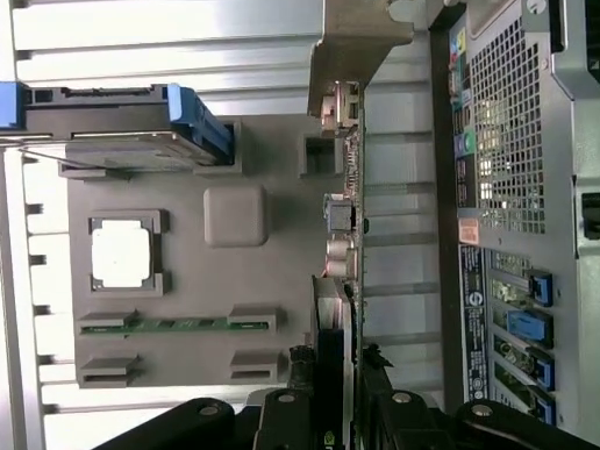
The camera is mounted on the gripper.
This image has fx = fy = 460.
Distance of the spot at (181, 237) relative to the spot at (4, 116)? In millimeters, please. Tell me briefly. 169 mm or so.
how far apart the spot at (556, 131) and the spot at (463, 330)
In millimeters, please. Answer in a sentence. I get 188 mm.
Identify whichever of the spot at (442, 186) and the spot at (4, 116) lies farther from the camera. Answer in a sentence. It would be the spot at (442, 186).
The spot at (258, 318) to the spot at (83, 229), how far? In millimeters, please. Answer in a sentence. My estimate is 151 mm.
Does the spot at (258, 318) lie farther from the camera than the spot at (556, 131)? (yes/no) yes
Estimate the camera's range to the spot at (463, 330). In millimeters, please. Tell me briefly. 343 mm.
